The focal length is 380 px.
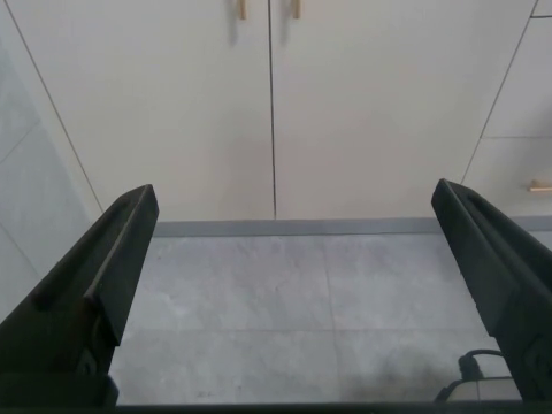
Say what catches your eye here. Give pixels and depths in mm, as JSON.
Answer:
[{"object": "double cabinet doors", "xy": [270, 104], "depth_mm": 680}]

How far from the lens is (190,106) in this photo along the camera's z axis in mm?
680

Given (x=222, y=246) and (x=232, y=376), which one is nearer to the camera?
(x=232, y=376)

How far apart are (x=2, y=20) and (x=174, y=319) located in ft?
2.06

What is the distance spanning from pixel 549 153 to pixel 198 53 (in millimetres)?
723

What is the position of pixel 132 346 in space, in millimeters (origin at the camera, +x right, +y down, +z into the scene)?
(-299, 292, 766)

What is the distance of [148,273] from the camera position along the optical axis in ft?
3.04

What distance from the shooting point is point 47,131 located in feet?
2.31

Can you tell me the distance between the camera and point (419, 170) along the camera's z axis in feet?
2.61

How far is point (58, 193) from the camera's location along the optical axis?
738 mm

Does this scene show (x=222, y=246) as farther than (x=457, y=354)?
Yes

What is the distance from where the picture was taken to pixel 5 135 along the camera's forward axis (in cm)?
59.5

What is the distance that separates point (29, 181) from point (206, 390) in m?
0.50

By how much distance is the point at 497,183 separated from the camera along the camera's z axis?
2.699 feet

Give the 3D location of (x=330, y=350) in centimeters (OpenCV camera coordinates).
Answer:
(11.2, 29.4, 76.1)

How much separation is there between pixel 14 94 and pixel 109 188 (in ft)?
0.84

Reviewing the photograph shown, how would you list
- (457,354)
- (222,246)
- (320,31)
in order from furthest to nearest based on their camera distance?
1. (222,246)
2. (457,354)
3. (320,31)

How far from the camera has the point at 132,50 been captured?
0.60 meters
